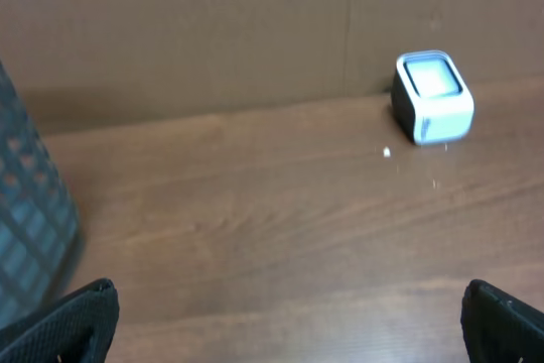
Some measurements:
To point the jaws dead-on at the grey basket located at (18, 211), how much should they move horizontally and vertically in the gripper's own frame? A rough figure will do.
Left 0.23 meters, then down 0.07 meters.

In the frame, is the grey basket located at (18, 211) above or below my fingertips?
Above.

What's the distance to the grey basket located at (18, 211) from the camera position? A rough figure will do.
About 0.28 meters.

